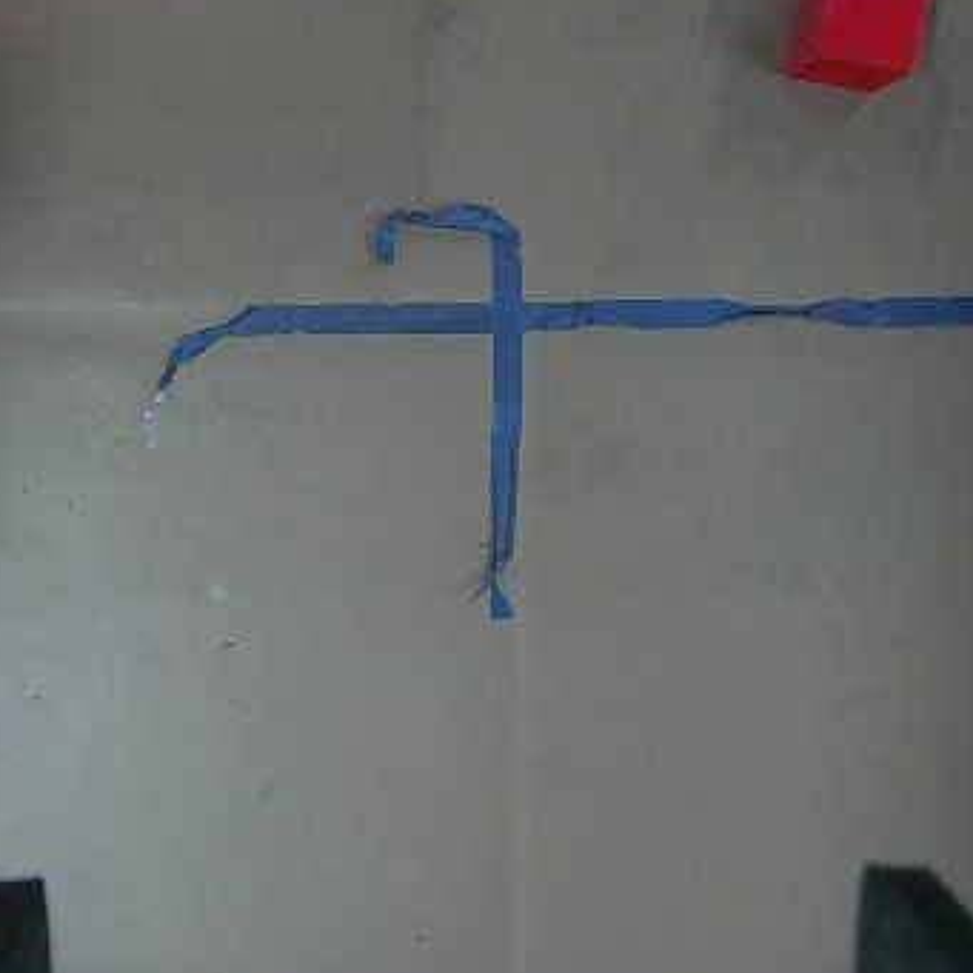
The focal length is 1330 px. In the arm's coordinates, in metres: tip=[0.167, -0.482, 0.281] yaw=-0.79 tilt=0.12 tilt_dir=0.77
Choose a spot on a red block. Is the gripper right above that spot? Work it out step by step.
Red block: at (860, 38)
Going straight down, the gripper lands at: (387, 605)
Error right in the picture ≈ 0.149 m
Error up in the picture ≈ 0.176 m
Picture right, in the arm's axes = (cos(yaw), sin(yaw)) = (cos(-0.79), sin(-0.79)) = (0.704, -0.710)
Picture up, in the arm's axes = (-sin(yaw), cos(yaw)) = (0.710, 0.704)
Move = error right * picture right + error up * picture up = 0.149 * (0.704, -0.710) + 0.176 * (0.710, 0.704) = (0.230, 0.018) m
Goal = tip + move = (0.167, -0.482) + (0.230, 0.018) = (0.397, -0.464) m
Length of the move = sqrt(0.230^2 + 0.018^2) = 0.231 m
Lined up (within 0.02 m)? 0.231 >= 0.02, so no
